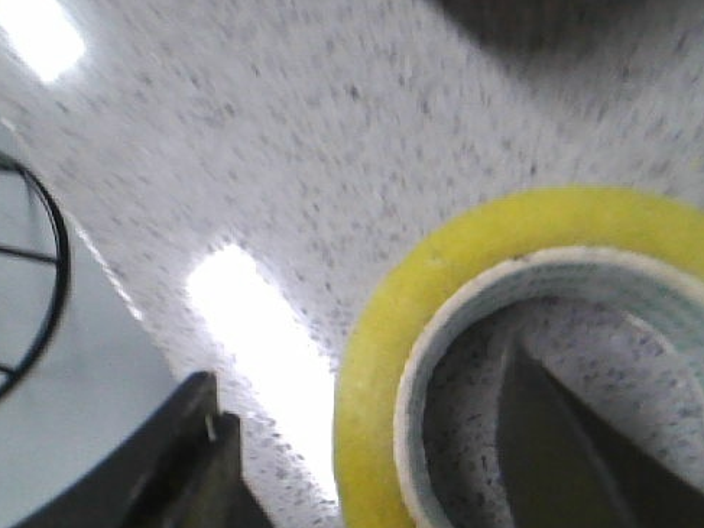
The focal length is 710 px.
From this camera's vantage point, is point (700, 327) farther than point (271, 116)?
No

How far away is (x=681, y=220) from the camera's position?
6.23 inches

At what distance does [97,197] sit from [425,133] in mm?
109

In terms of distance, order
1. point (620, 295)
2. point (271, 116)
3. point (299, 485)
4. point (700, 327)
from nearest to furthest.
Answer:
point (700, 327) → point (620, 295) → point (299, 485) → point (271, 116)

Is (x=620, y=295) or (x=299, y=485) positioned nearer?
(x=620, y=295)

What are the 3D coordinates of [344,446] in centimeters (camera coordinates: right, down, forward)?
(-0.2, 4.0, 16.0)

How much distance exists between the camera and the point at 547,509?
9.5 cm

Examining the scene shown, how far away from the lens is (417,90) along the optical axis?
0.737 ft

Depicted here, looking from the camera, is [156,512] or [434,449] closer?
[156,512]

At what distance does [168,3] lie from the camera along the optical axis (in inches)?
9.60

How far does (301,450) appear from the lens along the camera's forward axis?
0.681 ft

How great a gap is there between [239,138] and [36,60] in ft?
0.27

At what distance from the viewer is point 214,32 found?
23.9cm

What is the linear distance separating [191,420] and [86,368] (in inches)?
45.56

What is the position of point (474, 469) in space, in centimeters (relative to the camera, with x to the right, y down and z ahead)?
(3.4, 5.6, 20.1)

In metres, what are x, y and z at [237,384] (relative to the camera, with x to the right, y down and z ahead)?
(-0.034, 0.035, 0.214)

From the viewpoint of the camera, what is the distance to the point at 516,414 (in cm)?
10.6

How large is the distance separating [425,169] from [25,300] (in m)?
1.12

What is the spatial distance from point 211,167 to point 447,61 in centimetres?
8.3

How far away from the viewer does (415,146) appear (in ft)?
0.73

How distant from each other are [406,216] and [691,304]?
86 millimetres

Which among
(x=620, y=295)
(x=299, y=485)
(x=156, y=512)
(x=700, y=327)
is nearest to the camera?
(x=156, y=512)

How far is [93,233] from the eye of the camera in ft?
0.76
